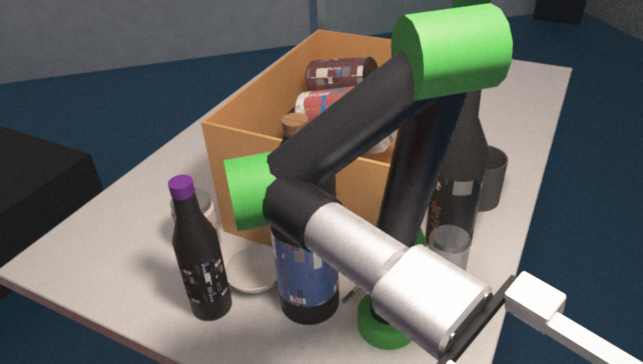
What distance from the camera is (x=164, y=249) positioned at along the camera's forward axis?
0.86 meters

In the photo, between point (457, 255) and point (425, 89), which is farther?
point (457, 255)

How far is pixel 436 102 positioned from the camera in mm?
399

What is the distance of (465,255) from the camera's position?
0.66m

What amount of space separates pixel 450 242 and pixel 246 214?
33.5 cm

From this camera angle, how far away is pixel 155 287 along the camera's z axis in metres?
0.80

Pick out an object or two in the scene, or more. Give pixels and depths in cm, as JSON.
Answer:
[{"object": "can", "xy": [338, 73], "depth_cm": 90.0}, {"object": "bowl", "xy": [252, 268], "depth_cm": 81.4}, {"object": "bottle", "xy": [461, 174], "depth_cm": 72.5}]

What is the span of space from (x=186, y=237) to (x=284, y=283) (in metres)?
0.14

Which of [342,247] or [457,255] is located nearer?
[342,247]

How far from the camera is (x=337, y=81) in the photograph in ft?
2.97

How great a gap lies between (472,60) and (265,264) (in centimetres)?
54.4

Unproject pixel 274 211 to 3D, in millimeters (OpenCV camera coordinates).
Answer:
(-37, 24, 410)

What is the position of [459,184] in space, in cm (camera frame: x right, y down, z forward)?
(19.9, 0.4, 73.7)

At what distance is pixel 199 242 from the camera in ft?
2.15

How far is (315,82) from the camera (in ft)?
3.04

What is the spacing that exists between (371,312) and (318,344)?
8.7cm

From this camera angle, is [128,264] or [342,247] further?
[128,264]

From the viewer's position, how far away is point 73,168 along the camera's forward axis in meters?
1.89
